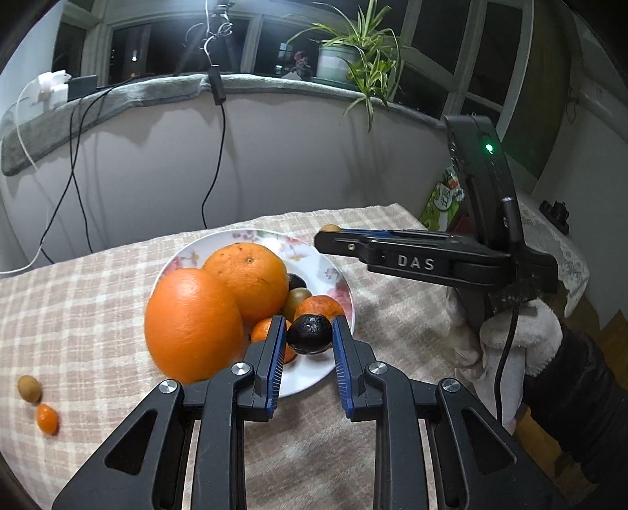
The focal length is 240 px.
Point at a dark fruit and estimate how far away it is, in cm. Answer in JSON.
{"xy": [310, 333], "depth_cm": 11.5}
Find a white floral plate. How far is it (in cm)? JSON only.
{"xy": [302, 259], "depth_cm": 25.1}
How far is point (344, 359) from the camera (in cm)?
8.7
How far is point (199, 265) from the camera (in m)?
0.223
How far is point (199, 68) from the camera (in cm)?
74.1
